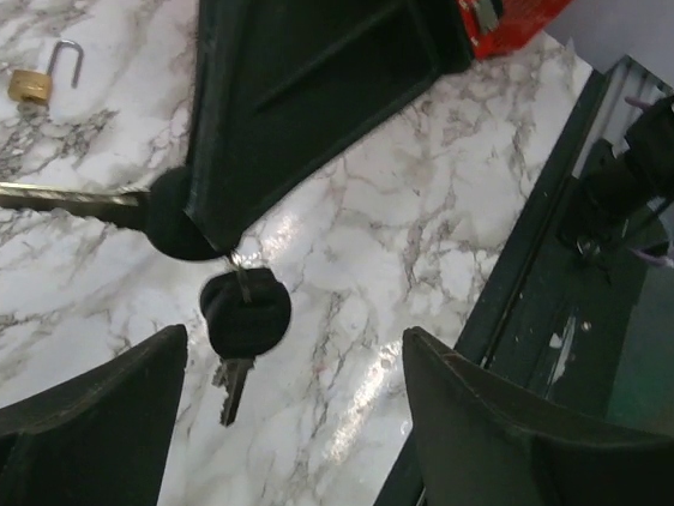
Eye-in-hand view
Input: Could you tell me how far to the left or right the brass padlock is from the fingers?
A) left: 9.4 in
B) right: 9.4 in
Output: A
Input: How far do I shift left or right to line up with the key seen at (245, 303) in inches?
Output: left: 0.5 in
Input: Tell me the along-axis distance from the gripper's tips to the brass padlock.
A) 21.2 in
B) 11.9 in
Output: B
